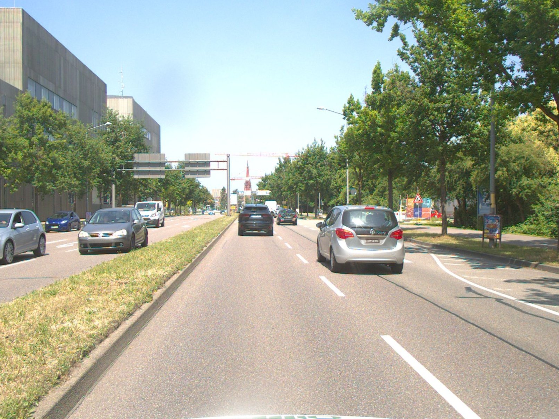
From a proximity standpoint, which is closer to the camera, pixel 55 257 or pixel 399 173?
pixel 55 257

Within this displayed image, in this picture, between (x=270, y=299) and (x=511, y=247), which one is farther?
(x=511, y=247)

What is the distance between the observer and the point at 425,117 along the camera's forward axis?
2537 cm

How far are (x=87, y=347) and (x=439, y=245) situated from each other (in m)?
19.7

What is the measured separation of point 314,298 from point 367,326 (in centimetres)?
231

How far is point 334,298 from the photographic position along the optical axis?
31.6 feet

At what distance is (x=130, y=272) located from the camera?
34.7 ft

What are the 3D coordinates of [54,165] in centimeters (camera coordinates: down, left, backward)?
(-343, 1845, -4587)

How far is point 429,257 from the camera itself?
1798cm

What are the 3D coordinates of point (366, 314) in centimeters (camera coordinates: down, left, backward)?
(145, -126, -825)

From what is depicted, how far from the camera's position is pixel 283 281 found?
1166 cm

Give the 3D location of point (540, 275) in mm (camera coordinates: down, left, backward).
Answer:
(1459, -6030, -13198)

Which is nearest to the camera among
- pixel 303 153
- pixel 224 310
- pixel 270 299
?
pixel 224 310

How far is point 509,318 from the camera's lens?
26.4 feet

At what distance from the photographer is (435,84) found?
27049 mm

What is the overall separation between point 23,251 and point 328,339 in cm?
1260

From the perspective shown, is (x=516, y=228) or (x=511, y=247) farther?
(x=516, y=228)

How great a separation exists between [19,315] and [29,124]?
42.0 meters

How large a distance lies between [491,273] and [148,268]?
798 centimetres

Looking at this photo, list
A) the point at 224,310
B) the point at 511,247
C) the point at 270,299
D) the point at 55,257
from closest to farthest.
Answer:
the point at 224,310
the point at 270,299
the point at 55,257
the point at 511,247

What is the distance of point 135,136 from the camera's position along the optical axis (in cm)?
7293

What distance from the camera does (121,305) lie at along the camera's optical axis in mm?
7361

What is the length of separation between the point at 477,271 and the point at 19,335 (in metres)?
11.2
